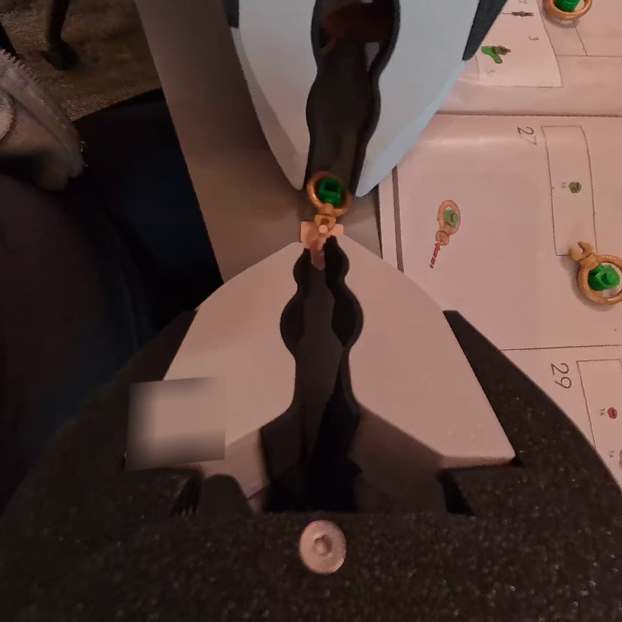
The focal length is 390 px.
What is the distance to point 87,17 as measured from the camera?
0.960 metres

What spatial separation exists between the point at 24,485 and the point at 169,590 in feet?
0.103

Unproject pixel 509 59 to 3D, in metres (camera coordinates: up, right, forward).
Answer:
(0.114, 0.089, 0.162)

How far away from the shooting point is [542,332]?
14.5cm

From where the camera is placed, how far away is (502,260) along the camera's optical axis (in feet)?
0.488

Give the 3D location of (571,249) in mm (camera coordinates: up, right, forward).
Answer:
(25, 103, 148)

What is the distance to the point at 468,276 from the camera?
14.7cm

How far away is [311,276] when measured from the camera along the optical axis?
0.479 ft

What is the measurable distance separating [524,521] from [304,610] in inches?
1.29

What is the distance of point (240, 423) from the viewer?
0.233ft

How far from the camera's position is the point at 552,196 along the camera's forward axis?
0.151 meters

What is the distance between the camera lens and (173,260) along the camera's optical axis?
28.9 cm

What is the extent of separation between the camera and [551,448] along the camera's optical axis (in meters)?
0.066

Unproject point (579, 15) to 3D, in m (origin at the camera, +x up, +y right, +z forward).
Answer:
(0.136, 0.124, 0.162)

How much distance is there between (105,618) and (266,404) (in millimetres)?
35
